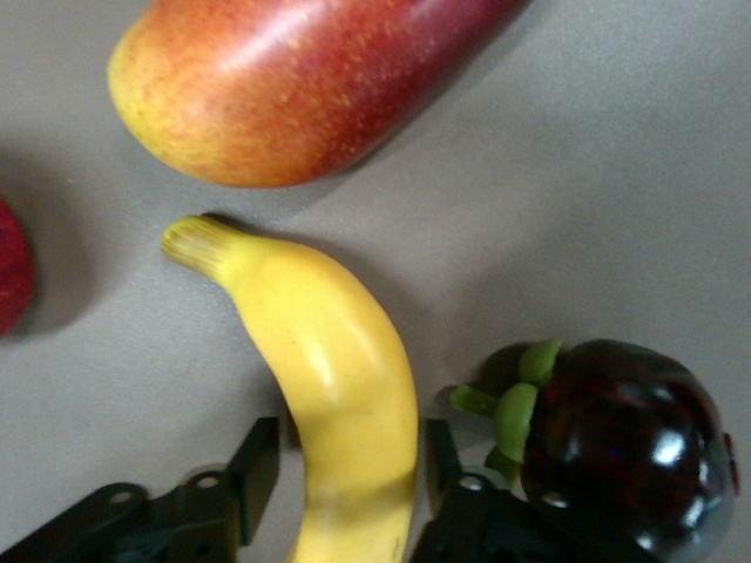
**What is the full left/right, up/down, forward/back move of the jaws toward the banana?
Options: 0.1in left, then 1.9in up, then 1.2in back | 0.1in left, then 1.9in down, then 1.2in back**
0.1in left, then 1.9in up, then 1.2in back

